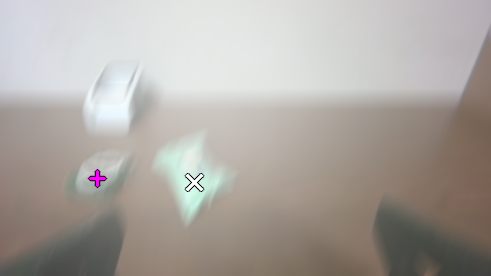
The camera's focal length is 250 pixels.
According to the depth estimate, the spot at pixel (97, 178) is 12.7 in from the camera.
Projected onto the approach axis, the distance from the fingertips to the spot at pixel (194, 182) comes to 7.4 in.
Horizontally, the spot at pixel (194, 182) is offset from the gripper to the left.
